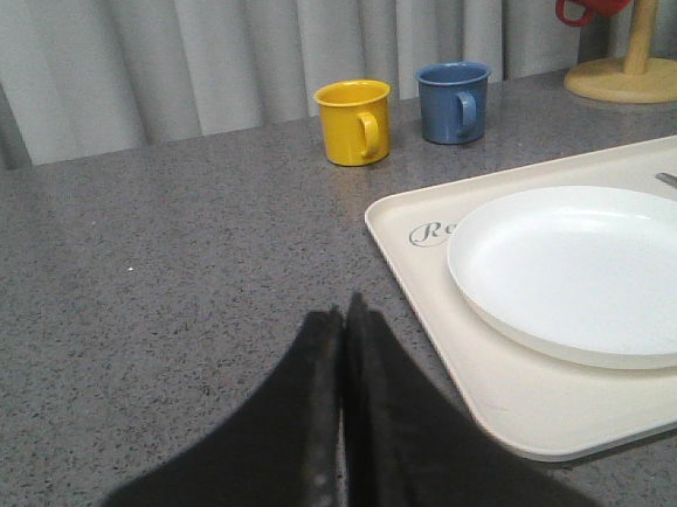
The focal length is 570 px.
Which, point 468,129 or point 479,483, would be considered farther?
point 468,129

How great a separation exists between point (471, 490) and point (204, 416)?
281mm

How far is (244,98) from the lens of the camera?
707 mm

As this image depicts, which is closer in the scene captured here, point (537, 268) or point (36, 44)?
point (537, 268)

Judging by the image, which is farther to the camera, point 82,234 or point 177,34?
point 177,34

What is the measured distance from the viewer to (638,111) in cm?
62.7

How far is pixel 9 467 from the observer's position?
0.310 m

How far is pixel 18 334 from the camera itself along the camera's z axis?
40.8 cm

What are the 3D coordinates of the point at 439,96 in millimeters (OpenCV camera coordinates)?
(104, -162, 582)

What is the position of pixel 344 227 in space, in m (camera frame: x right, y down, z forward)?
(0.005, -0.022, 0.482)

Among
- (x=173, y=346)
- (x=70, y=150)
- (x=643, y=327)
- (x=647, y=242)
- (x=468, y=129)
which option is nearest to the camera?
(x=643, y=327)

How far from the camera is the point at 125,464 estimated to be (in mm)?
303

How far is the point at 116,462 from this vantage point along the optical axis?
1.000 feet

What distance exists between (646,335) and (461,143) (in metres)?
0.324

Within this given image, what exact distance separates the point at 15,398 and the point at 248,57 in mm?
472

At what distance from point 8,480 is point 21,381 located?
0.258 ft

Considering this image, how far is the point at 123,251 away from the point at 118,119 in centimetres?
26.4

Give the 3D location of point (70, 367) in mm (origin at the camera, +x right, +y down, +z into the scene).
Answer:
(-169, 72, 372)

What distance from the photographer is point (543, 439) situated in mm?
283

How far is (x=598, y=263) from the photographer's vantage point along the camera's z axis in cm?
39.3

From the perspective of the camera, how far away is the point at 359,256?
1.447 ft

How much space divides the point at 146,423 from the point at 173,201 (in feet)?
0.943

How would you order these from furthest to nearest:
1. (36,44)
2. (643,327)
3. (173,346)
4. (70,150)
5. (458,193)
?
(70,150)
(36,44)
(458,193)
(173,346)
(643,327)
